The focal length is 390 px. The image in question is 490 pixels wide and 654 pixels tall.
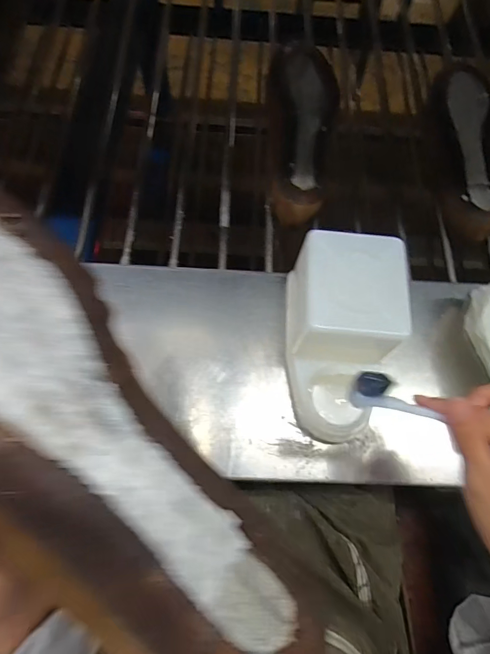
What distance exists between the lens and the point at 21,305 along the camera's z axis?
0.509ft

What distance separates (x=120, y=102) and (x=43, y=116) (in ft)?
0.609

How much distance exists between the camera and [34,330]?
0.500ft

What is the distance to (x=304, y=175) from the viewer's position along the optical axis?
0.520 m

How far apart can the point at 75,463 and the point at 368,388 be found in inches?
6.69

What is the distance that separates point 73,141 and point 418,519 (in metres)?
1.005

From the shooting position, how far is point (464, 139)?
549 mm

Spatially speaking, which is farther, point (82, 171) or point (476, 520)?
point (82, 171)

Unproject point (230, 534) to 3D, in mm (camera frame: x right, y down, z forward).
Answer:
(-6, 84, 157)

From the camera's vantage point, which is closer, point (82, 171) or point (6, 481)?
point (6, 481)

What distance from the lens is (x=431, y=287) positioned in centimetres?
49.5

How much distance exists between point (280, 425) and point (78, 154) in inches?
31.64

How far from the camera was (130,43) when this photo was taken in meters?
0.768

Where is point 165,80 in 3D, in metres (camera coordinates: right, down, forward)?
(-0.164, -0.509, 0.803)

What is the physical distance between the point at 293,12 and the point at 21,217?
77.8 centimetres

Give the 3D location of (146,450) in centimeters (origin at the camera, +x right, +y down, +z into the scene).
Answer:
(-3.9, 4.9, 15.4)

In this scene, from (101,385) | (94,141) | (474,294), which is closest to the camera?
(101,385)

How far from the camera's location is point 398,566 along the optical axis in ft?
1.597

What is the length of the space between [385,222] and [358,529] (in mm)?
409

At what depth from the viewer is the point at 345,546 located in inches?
17.25

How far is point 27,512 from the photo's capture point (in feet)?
0.407

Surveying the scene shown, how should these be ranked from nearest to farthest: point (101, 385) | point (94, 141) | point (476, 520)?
point (101, 385)
point (476, 520)
point (94, 141)

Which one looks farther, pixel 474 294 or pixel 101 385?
pixel 474 294
